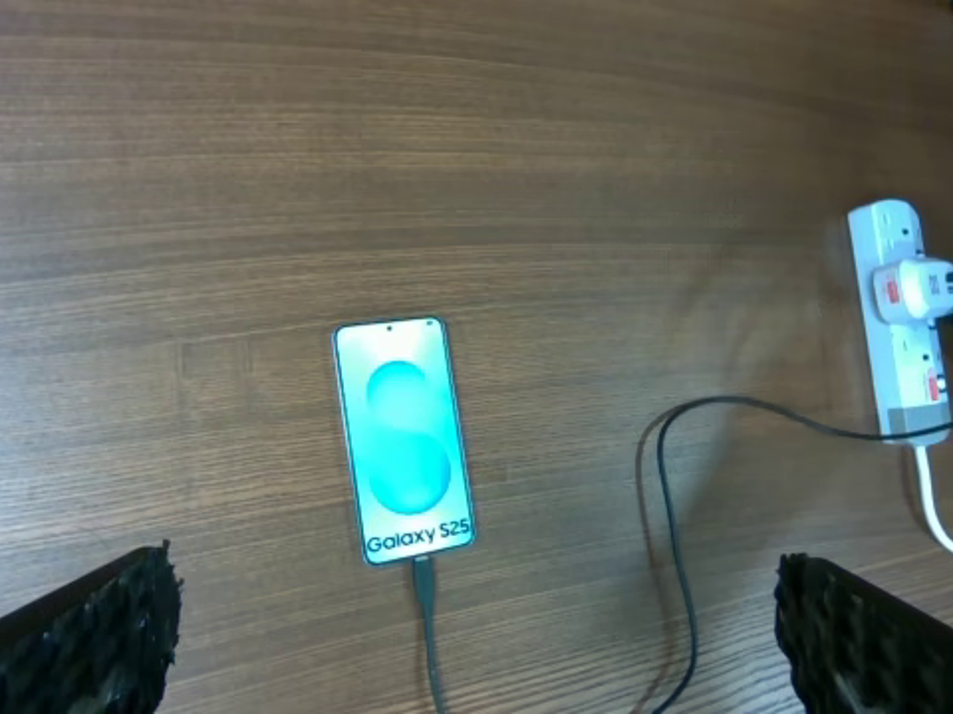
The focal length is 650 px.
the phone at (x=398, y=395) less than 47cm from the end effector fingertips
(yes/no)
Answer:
Yes.
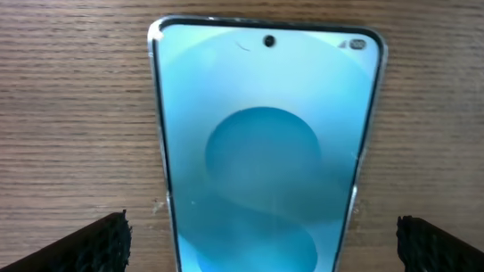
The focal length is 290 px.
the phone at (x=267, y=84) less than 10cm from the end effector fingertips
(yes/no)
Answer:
Yes.
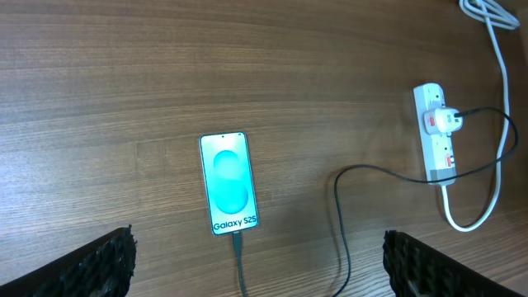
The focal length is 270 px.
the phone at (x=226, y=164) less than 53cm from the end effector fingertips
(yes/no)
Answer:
Yes.
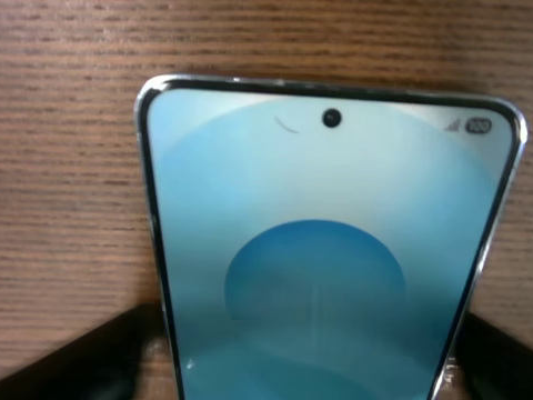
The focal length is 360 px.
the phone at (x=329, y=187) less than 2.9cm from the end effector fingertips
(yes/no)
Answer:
No.
